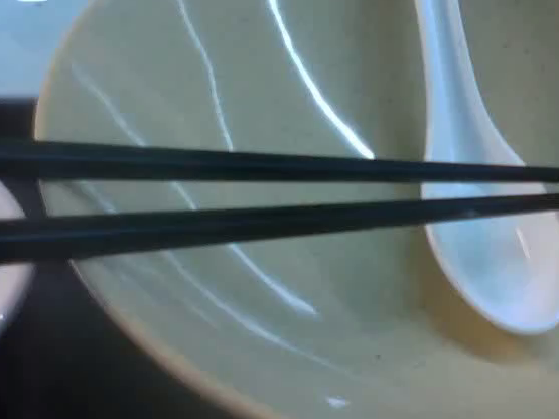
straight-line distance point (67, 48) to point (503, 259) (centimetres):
12
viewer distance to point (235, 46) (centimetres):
26
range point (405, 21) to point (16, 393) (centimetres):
15
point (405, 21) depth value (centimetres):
27
